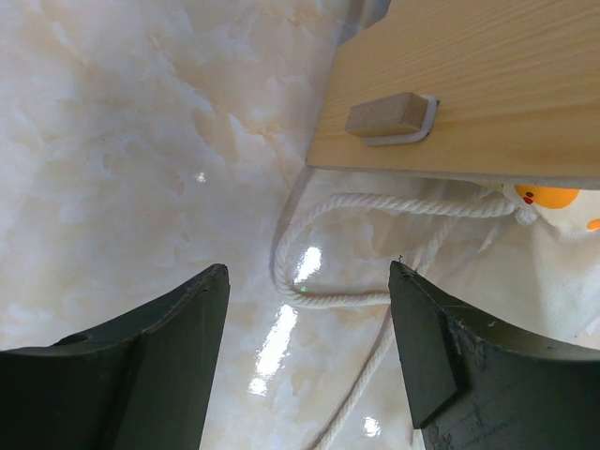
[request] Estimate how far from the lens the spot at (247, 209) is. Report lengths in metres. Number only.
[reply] 0.185
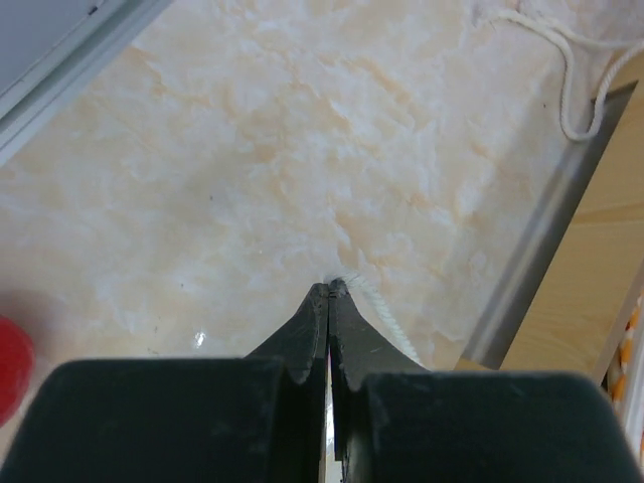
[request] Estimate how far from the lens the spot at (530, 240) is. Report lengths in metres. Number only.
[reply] 0.339
